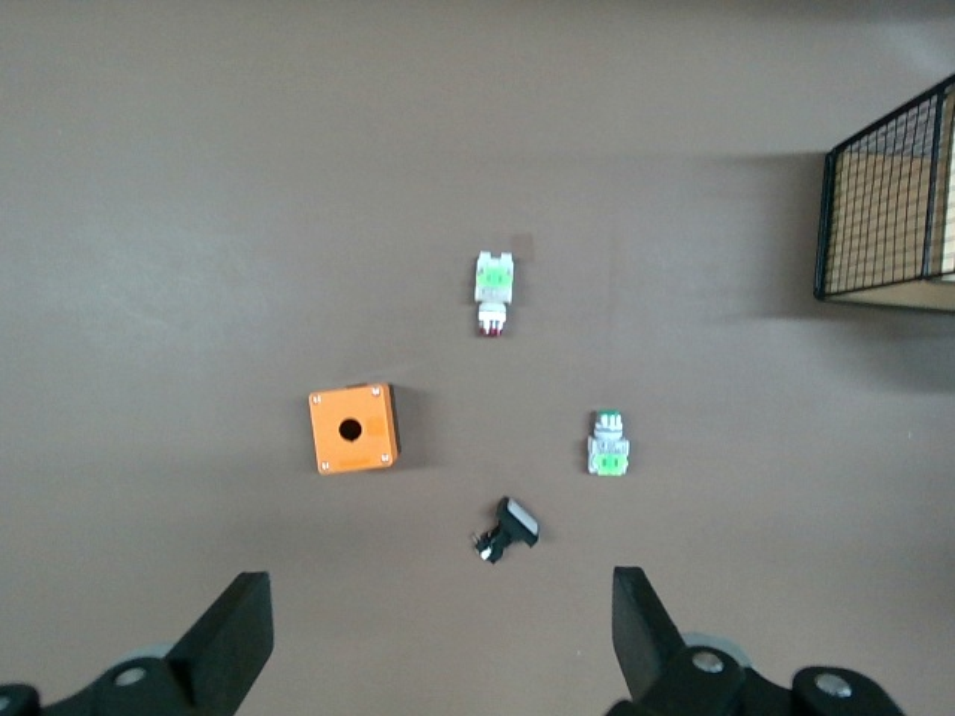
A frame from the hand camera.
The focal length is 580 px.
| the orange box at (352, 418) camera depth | 55 centimeters |
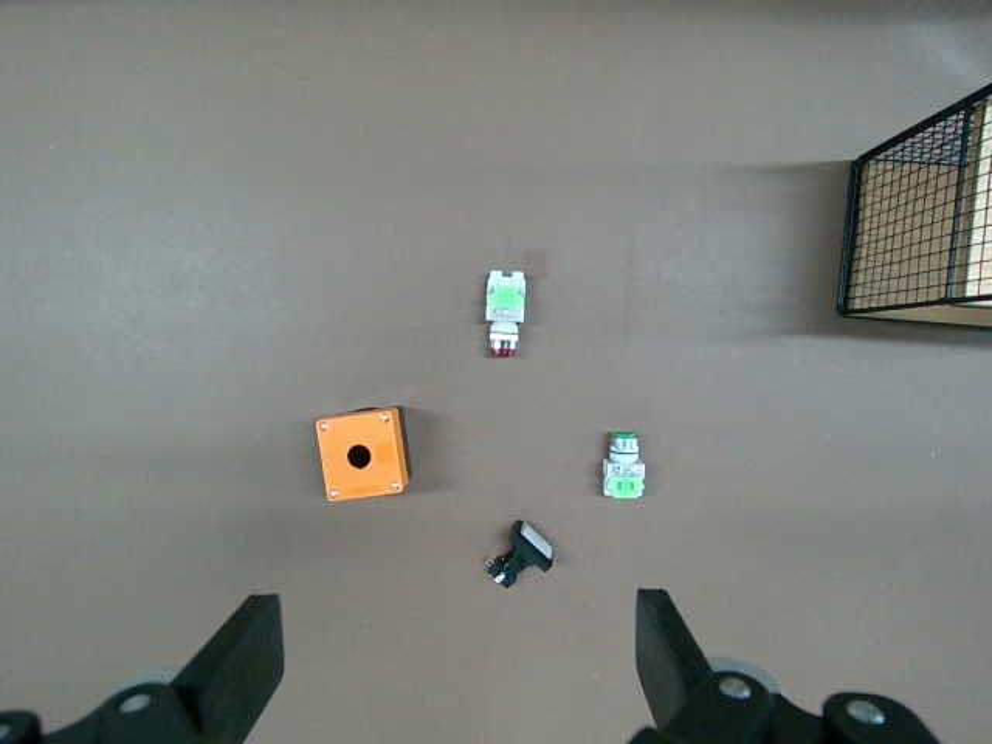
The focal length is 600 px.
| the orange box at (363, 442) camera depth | 55 centimeters |
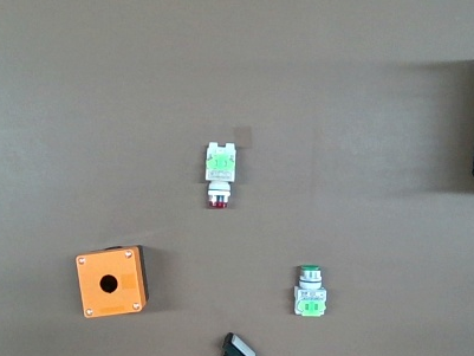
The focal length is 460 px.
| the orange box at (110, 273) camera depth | 56 centimeters |
